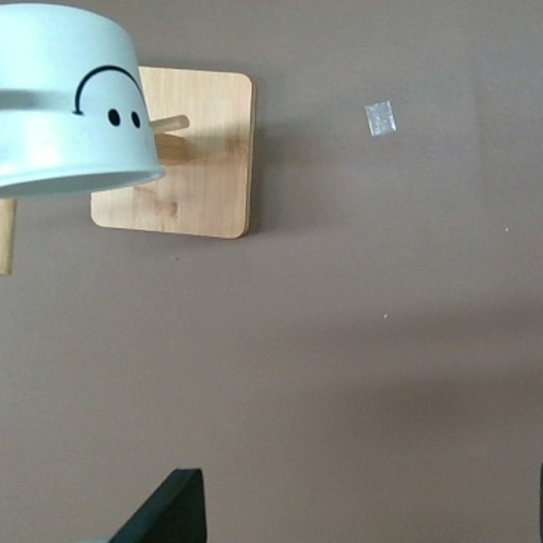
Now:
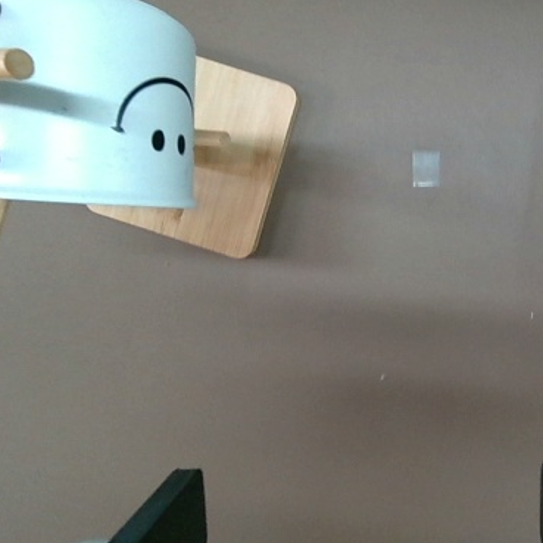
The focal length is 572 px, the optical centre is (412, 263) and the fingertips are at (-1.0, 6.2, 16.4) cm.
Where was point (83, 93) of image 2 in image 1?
[43, 88]
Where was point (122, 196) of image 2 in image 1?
[94, 166]
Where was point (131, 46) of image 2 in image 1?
[74, 44]
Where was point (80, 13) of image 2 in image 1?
[27, 26]
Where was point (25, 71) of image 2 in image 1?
out of view
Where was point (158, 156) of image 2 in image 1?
[117, 130]
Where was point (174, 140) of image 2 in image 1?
[128, 116]
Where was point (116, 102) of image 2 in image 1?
[72, 90]
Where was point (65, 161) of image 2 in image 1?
[42, 145]
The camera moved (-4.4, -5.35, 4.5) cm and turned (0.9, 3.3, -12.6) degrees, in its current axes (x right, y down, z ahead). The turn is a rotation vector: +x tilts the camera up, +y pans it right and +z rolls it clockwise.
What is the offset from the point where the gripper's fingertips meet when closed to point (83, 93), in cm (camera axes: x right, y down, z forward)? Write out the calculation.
In image 1: (43, 88)
Lens distortion: small
With the camera's turn undone = (43, 88) rotated by (-0.9, -3.3, 12.6) degrees = (46, 9)
Parallax in y = 9 − 93 = -84 px
Pixels from centre = 9 − 263 = -254 px
Depth = (focal length × move down − pixels from centre × move ahead) ÷ parallax = (572 × (-5.35) − (-254) × 4.5) ÷ (-84) = (-3060.2 − (-1143)) ÷ (-84) = -1917.2 ÷ (-84) = 22.8 cm
Right of the camera ≈ -13.2 cm
Down from the camera ≈ -6.9 cm
From the fingertips = (right, down, depth) − fingertips = (-13.2, -6.9, 22.8) − (-1.0, 6.2, 16.4) = (-12.2, -13.1, 6.4) cm
Is that point where the fingertips would close? no
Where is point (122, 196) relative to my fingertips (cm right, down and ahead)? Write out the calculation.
In image 1: (94, 166)
Lens distortion: small
With the camera's turn undone = (94, 166) rotated by (-0.9, -3.3, 12.6) degrees = (80, 99)
Parallax in y = 99 − 196 = -97 px
Pixels from centre = 99 − 263 = -164 px
Depth = (focal length × move down − pixels from centre × move ahead) ÷ parallax = (572 × (-5.35) − (-164) × 4.5) ÷ (-97) = (-3060.2 − (-738)) ÷ (-97) = -2322.2 ÷ (-97) = 23.9 cm
Right of the camera = (x − centre x) × depth ÷ focal length = (122 − 412) × 23.9 ÷ 572 = -12.1 cm
Down from the camera = (y − centre y) × depth ÷ focal length = (196 − 263) × 23.9 ÷ 572 = -2.8 cm
From the fingertips = (right, down, depth) − fingertips = (-12.1, -2.8, 23.9) − (-1.0, 6.2, 16.4) = (-11.1, -9.0, 7.5) cm
Is that point where the fingertips would close? no
